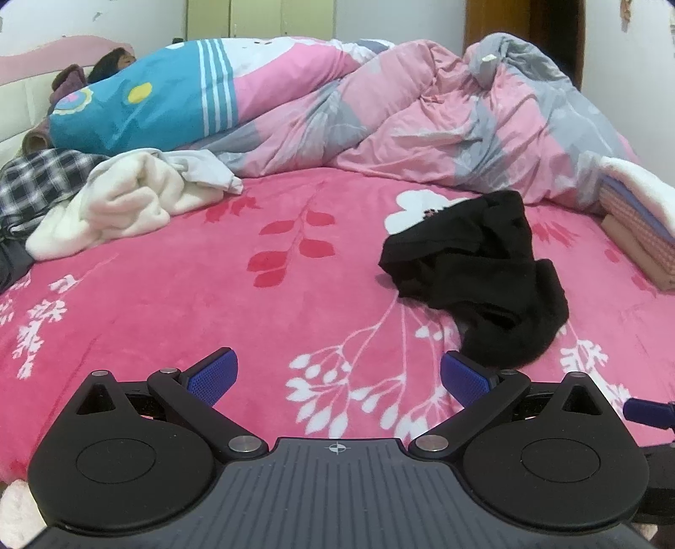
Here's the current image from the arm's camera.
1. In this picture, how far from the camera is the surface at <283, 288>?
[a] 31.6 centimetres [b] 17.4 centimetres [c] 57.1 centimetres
a
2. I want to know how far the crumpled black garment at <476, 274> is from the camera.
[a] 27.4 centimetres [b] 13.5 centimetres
a
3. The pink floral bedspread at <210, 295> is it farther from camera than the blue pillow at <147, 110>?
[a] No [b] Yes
a
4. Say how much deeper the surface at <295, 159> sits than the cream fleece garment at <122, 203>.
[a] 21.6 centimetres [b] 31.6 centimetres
a
